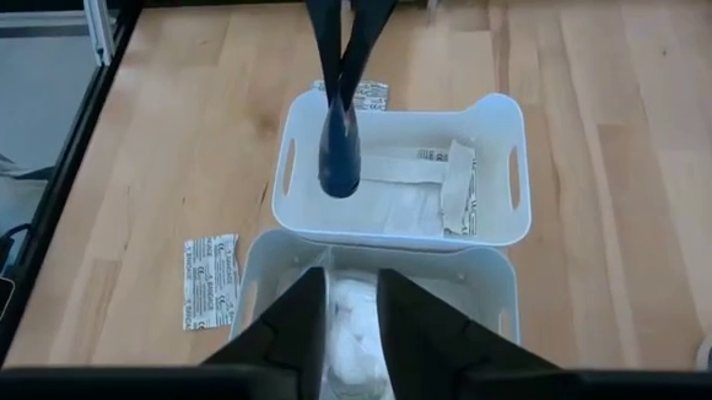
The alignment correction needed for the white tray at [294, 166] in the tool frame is 3.3 centimeters to the left and 3.0 centimeters down.
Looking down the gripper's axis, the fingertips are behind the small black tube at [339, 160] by 14.0 centimeters.
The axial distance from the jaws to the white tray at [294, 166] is 27.4 centimeters.
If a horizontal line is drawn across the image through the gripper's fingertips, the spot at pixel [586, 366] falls below it.
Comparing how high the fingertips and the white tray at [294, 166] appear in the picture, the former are lower.
